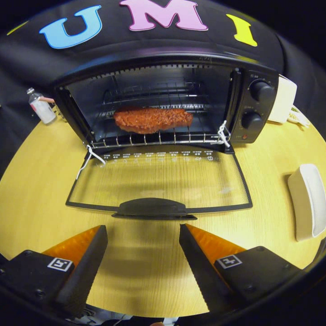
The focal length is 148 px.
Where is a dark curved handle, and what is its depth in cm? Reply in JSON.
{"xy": [154, 209], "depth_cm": 21.0}
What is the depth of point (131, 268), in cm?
18.0
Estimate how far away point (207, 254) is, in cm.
8.1
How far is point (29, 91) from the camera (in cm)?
32.1
